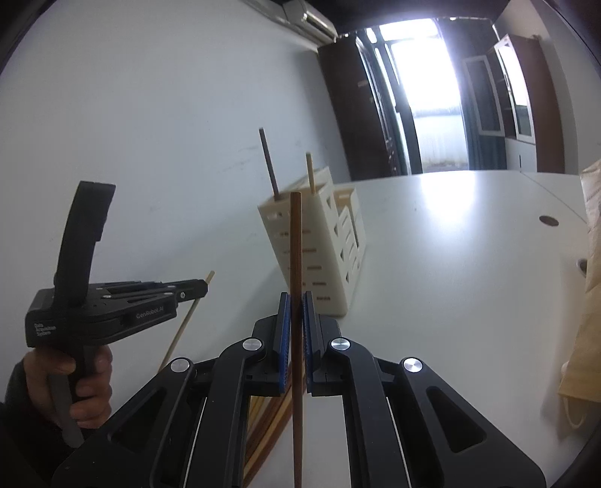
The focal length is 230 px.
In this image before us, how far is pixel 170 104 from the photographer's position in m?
0.663

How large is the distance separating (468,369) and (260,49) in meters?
1.716

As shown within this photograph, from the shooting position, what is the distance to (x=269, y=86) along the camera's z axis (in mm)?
1172

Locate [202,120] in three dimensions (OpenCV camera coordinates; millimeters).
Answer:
(-411, -528, 806)

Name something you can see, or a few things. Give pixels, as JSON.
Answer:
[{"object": "dark brown chopstick", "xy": [296, 244]}]

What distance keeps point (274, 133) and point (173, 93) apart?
2.142 feet

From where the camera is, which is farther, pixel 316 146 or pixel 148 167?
pixel 316 146

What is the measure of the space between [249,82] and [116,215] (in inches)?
38.93

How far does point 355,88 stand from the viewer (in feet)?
5.766

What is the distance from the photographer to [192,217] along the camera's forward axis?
79.5 cm

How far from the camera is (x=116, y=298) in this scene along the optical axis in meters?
0.110

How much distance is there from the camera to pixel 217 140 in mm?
882

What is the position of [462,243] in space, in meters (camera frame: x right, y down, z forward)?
(0.287, -0.006, 0.337)

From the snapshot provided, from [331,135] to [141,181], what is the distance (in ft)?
5.613

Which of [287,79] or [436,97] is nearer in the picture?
[287,79]

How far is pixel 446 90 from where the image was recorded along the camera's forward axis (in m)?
2.003

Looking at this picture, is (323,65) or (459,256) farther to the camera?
(323,65)

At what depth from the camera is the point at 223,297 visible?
413 mm
